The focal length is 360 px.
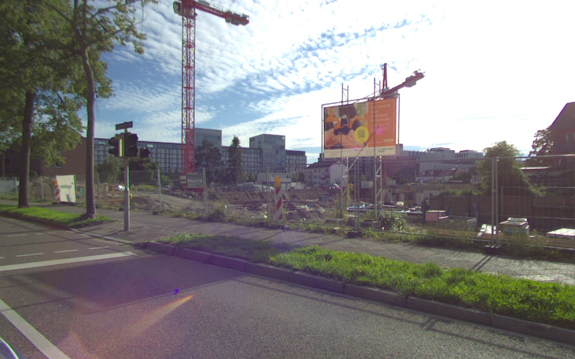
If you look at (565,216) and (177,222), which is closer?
(177,222)

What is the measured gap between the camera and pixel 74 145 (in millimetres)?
21905

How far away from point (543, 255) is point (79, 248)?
10.6 m

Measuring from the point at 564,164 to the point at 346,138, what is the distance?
48697 millimetres

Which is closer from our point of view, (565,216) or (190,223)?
(190,223)

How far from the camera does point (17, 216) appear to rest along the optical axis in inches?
683

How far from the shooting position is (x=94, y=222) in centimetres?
1342

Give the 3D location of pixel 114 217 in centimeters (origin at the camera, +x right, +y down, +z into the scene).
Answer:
(-745, 158, 1580)

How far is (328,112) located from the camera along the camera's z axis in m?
13.5

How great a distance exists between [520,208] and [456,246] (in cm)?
3481

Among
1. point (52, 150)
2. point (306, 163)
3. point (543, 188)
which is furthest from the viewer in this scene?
point (543, 188)

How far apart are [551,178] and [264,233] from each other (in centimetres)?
4237

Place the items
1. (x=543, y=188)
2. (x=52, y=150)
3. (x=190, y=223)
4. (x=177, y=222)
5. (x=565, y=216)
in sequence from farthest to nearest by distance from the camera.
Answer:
(x=543, y=188) → (x=565, y=216) → (x=52, y=150) → (x=177, y=222) → (x=190, y=223)

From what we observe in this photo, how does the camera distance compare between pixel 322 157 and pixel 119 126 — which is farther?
pixel 322 157

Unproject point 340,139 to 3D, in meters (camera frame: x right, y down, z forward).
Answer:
(1.97, -1.45, 13.16)

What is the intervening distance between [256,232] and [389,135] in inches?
214

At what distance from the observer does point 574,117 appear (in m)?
48.1

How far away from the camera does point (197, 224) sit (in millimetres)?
12601

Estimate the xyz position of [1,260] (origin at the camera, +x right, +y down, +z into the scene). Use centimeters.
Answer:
(-583, 161, 760)

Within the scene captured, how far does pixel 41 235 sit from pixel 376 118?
11379 millimetres

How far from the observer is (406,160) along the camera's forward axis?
8.75m

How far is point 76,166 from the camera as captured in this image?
75.9 m

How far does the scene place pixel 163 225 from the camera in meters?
12.7
